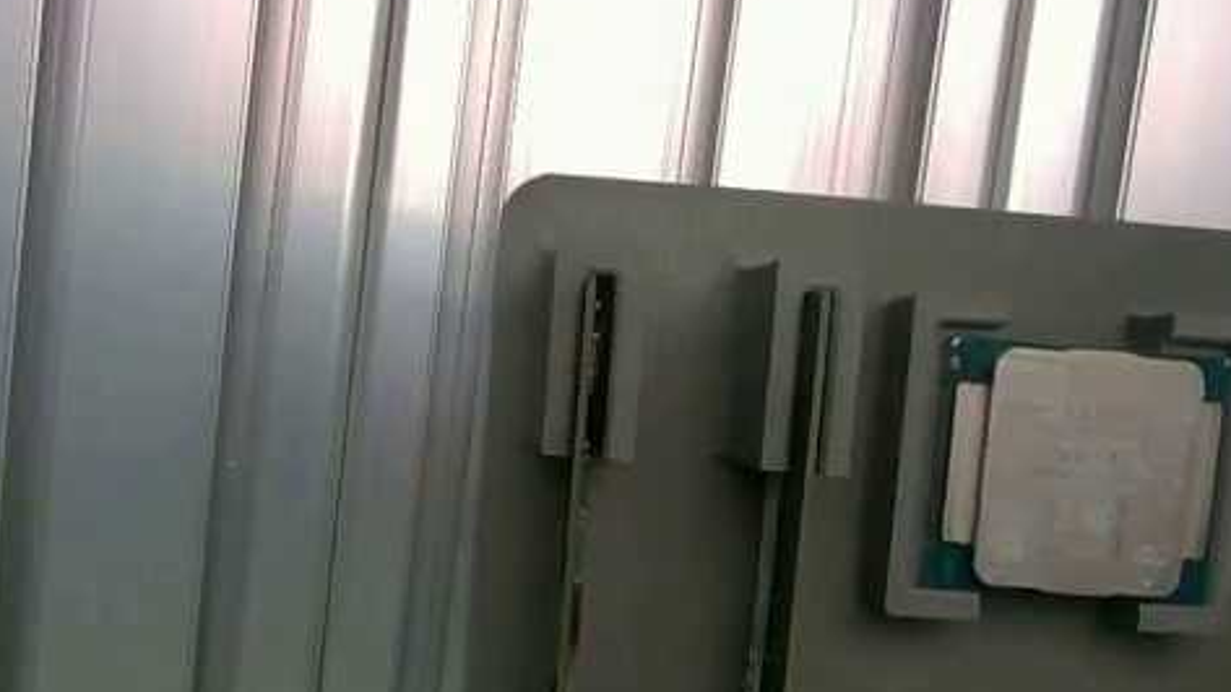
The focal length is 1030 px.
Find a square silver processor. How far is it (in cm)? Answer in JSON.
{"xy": [1089, 513], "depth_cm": 18.1}
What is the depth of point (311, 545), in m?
0.197
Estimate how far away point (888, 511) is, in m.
0.186
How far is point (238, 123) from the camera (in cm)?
19.2
